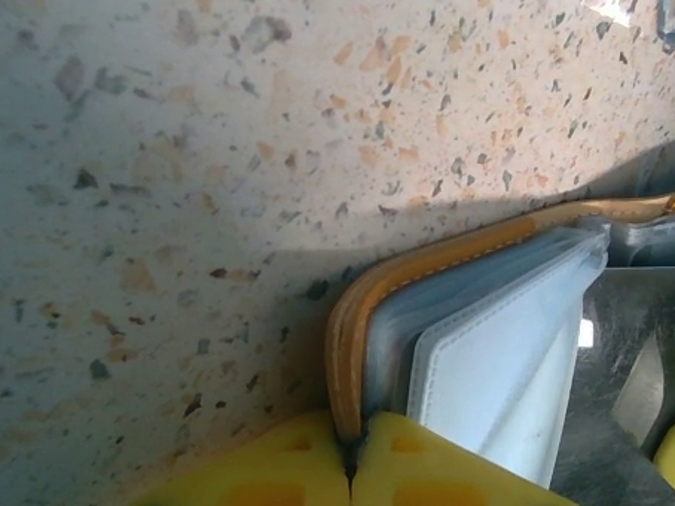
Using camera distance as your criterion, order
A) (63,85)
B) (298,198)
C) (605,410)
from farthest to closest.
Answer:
(605,410)
(298,198)
(63,85)

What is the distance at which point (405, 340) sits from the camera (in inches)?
3.42

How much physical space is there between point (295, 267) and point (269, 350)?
0.013 m

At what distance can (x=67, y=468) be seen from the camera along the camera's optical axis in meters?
0.069

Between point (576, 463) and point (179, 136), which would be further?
point (576, 463)

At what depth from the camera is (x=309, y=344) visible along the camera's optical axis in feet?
0.287

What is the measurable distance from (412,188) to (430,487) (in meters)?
0.042

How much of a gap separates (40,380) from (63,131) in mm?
27

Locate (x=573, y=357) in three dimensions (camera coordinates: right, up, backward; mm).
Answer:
(50, -22, -121)

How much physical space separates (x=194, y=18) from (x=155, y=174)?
0.64 inches

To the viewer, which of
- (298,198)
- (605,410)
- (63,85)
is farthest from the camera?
(605,410)

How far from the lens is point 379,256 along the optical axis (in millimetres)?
90

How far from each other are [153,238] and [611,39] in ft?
0.300

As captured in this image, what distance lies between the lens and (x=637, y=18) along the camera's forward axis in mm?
109

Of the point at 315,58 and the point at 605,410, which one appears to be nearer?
the point at 315,58

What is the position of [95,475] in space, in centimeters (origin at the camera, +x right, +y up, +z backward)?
(-3.0, -2.7, -7.2)

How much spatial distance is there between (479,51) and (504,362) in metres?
0.053

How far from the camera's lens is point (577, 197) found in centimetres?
12.2

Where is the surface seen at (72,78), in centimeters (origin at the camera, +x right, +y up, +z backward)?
(-2.4, 1.6, -5.2)

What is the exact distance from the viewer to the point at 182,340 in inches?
2.84

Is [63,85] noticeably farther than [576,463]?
No

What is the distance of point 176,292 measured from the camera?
6.9 centimetres

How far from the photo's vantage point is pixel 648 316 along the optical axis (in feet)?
0.404
